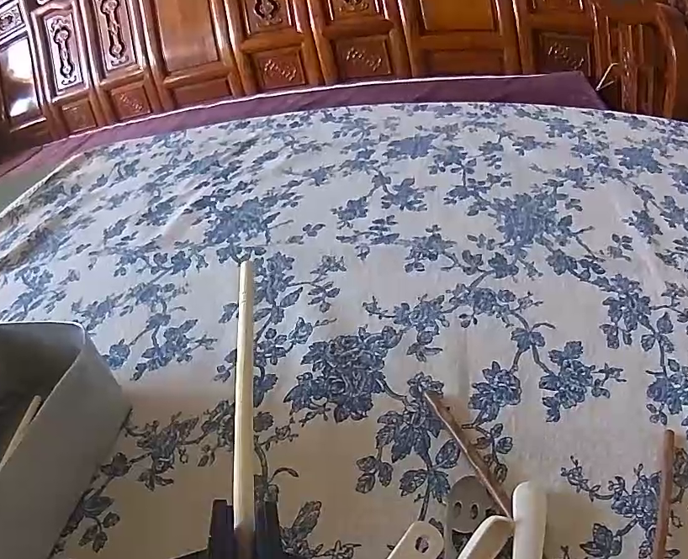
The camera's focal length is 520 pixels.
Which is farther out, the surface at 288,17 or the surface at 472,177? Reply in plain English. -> The surface at 288,17.
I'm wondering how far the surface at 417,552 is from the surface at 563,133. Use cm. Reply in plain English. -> roughly 47 centimeters
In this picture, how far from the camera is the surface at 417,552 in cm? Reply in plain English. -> Looks like 17 centimeters.
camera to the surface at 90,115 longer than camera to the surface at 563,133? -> Yes.
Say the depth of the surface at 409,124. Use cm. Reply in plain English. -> 57 centimeters, roughly.
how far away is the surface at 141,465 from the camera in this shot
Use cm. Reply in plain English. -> Around 23 centimeters.
